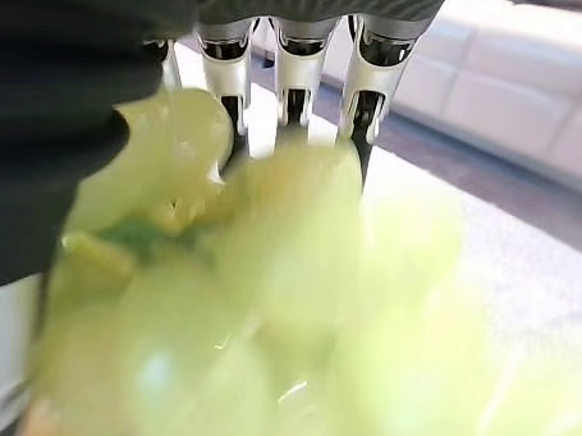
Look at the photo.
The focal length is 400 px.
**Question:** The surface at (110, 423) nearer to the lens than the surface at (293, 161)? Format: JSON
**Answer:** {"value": true}

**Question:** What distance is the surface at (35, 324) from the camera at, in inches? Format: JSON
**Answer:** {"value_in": 2.8}

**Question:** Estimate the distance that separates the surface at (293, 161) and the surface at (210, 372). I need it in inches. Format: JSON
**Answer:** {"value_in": 2.5}

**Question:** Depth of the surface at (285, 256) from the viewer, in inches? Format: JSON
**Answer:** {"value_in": 4.4}

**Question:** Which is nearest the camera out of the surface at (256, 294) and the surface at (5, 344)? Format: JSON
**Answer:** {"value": "surface at (5, 344)"}

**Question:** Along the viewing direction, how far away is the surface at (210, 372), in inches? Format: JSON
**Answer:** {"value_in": 3.8}

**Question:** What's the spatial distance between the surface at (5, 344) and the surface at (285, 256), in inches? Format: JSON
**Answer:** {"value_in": 2.6}

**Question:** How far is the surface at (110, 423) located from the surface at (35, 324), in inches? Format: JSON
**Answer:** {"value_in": 1.4}

